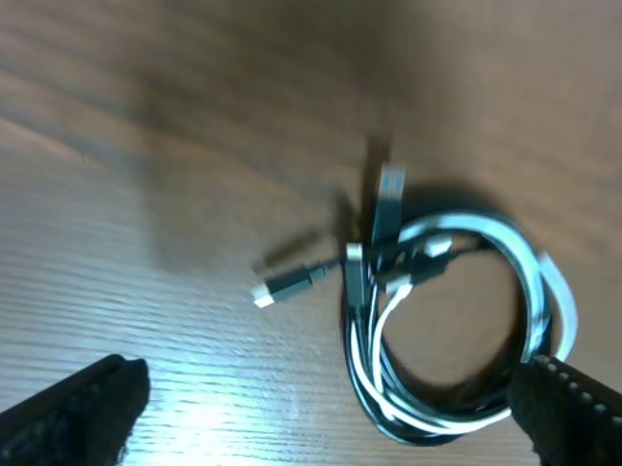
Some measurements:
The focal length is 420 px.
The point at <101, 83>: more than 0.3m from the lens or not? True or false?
False
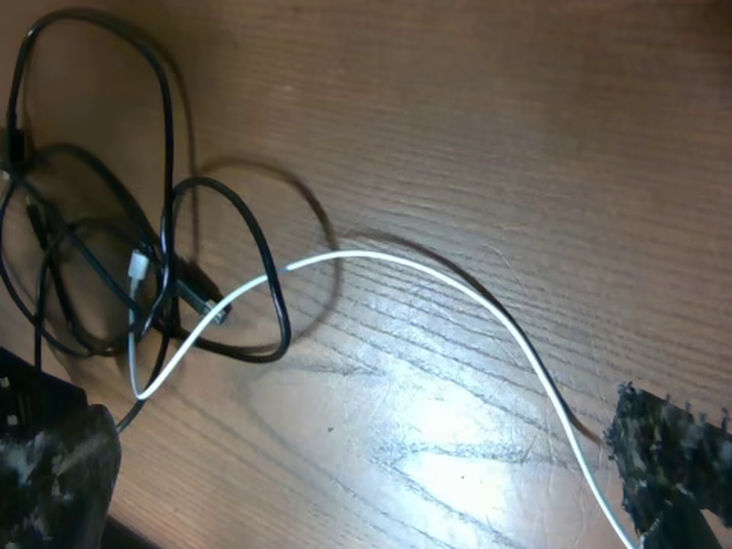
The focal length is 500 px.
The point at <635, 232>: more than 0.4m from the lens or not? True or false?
False
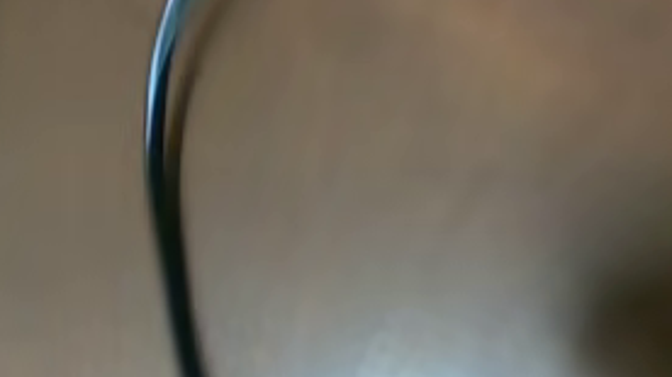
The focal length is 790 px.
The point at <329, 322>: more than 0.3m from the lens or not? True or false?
False
